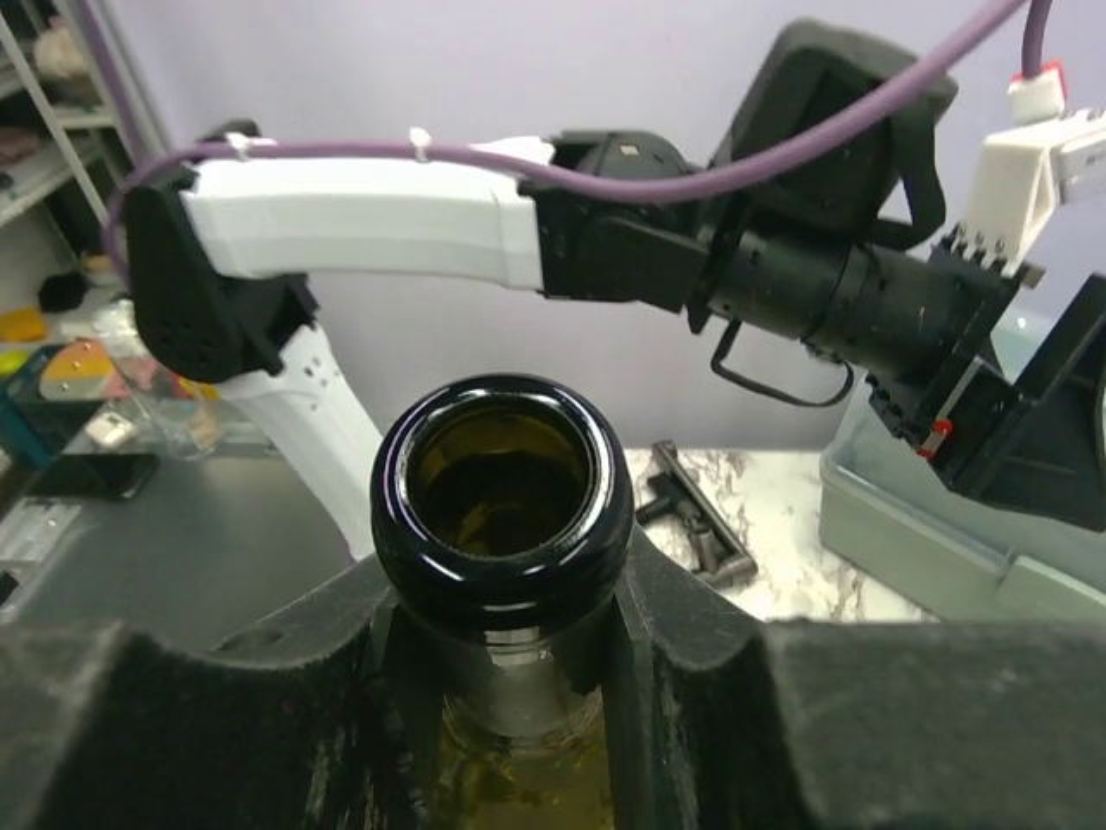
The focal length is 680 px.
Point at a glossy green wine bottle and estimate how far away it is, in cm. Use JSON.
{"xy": [502, 479], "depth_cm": 11.0}
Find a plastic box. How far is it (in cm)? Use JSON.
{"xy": [970, 561], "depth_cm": 53.0}
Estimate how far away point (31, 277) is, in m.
2.46
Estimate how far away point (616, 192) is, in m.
0.28
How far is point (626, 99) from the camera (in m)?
0.58
